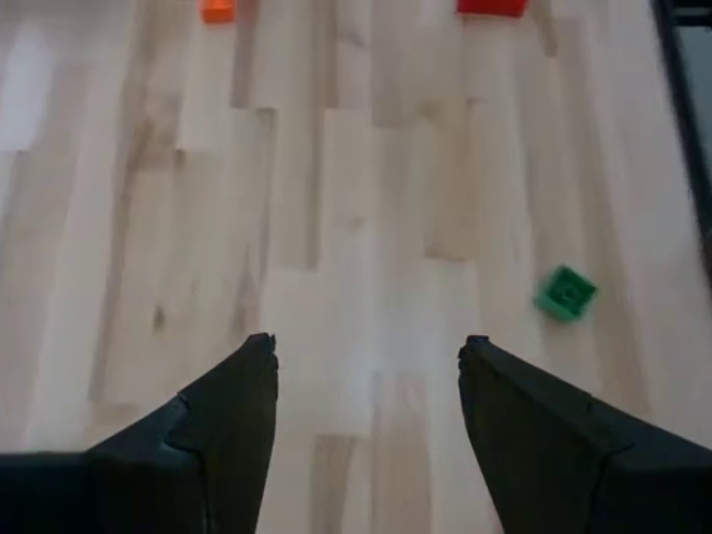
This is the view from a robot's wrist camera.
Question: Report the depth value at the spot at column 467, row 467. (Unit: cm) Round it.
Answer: 36 cm from the camera.

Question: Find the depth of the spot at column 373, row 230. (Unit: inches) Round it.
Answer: Close to 16 in.

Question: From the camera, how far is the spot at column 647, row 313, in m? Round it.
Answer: Roughly 0.40 m from the viewpoint.

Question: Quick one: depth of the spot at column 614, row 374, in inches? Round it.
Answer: It's roughly 15 in from the lens.

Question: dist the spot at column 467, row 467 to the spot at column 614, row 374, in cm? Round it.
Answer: I get 14 cm.

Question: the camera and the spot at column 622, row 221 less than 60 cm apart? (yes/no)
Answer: yes

